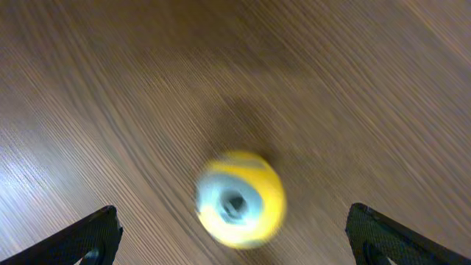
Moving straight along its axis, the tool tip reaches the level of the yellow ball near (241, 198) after 37 millimeters.
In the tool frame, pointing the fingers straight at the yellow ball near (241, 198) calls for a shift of 3 millimeters to the right and 22 millimeters down.
